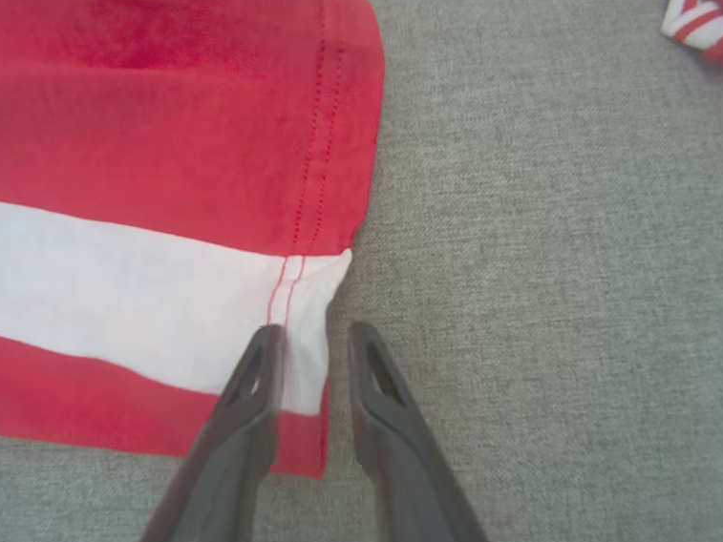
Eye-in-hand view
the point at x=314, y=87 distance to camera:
14.1 cm
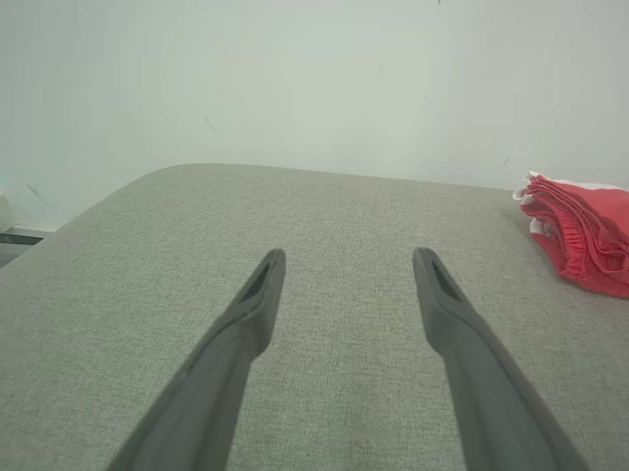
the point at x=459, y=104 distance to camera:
56.9 cm
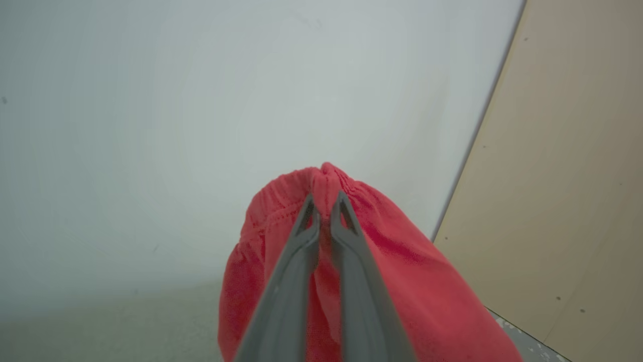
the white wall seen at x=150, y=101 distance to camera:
40.5 cm
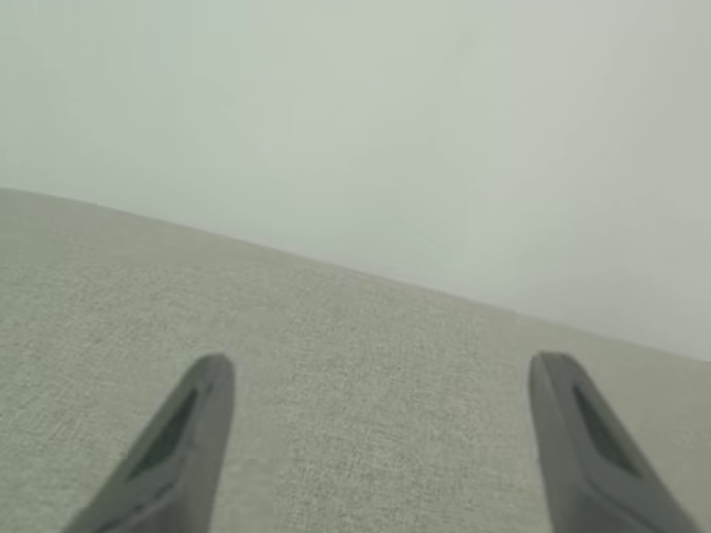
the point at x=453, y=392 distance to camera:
34.7 cm
